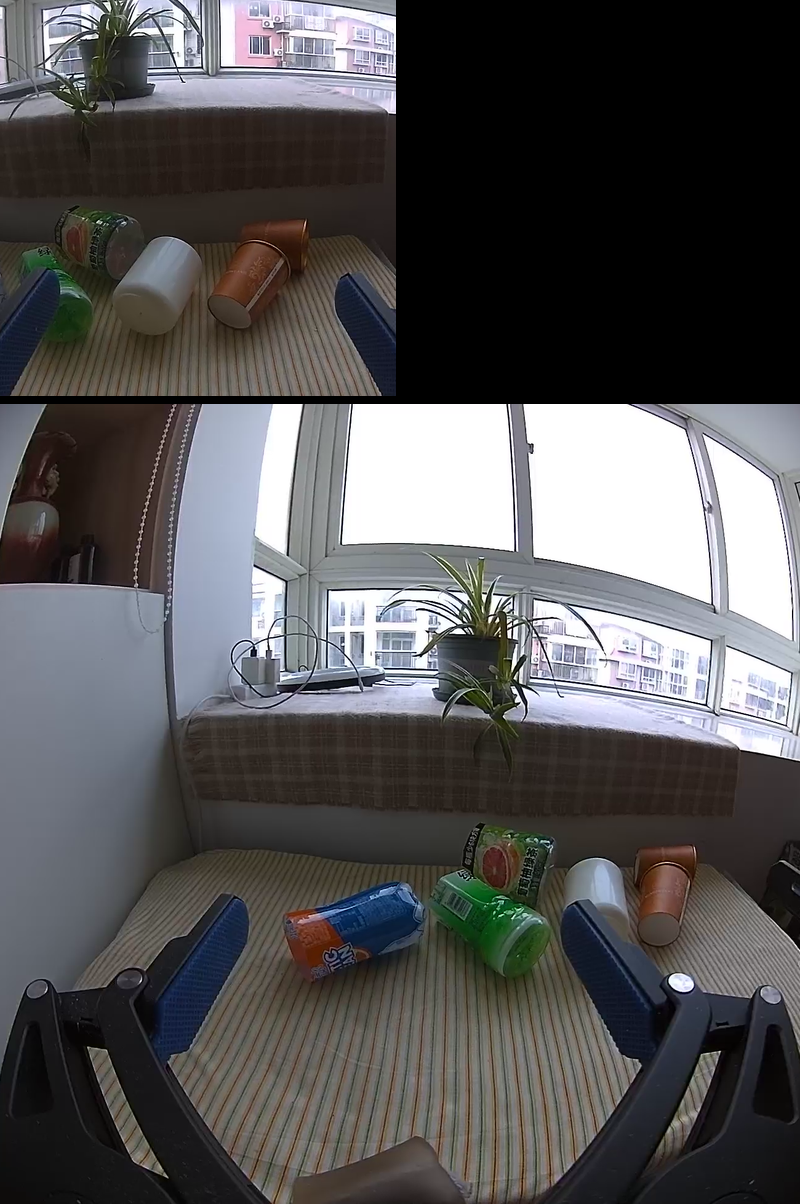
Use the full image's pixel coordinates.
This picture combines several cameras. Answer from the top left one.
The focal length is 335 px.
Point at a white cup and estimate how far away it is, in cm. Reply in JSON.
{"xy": [157, 286], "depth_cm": 30.9}
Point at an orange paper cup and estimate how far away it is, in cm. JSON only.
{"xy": [249, 289], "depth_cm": 32.4}
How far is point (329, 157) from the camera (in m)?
0.512
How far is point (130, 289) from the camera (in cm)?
30.6
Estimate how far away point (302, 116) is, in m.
0.490
